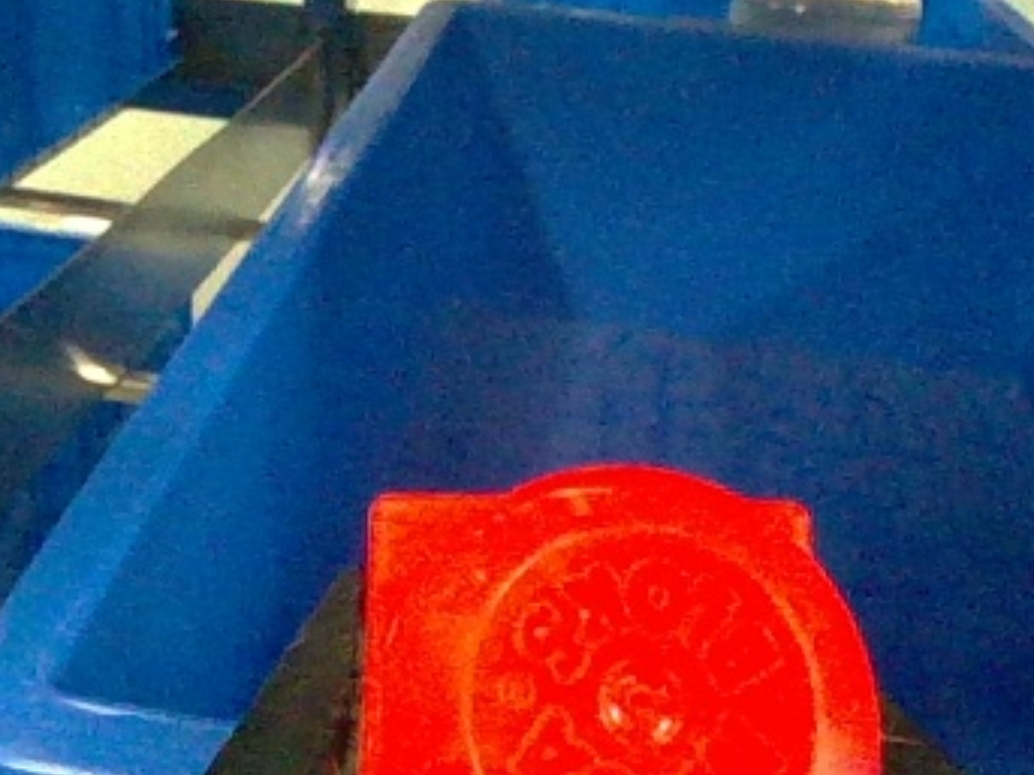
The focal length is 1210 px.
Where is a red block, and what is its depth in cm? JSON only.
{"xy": [607, 725], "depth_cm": 7.1}
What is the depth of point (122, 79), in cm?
100.1
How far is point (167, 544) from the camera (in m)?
0.26
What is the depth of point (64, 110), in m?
0.91
